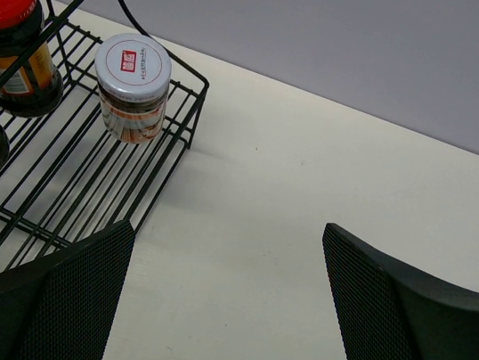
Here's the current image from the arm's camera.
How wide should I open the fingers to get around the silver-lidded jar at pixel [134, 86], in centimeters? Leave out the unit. 5.6
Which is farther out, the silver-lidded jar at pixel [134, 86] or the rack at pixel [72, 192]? rack
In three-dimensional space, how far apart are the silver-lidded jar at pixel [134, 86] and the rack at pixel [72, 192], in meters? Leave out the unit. 0.246
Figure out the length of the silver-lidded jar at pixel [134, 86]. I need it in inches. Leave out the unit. 4.1
